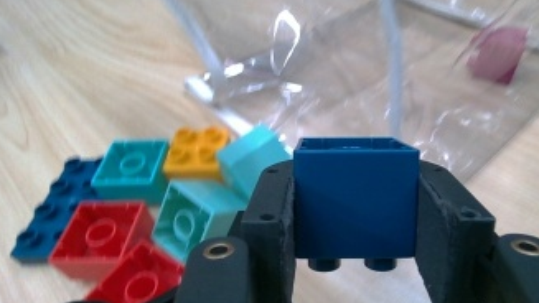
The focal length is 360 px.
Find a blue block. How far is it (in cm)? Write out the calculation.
Position in the image: (71, 191)
Edges: (28, 262), (94, 160)
Size in the image = √((94 − 28)² + (262 − 160)²) = 121 px
Real size ≈ 6.2 cm
Depth = focal length × real size ÷ size in the image = 360 × 6.2 ÷ 121 = 18.4 cm
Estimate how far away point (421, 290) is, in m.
0.165
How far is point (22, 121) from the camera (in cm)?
25.0
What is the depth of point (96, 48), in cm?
31.8
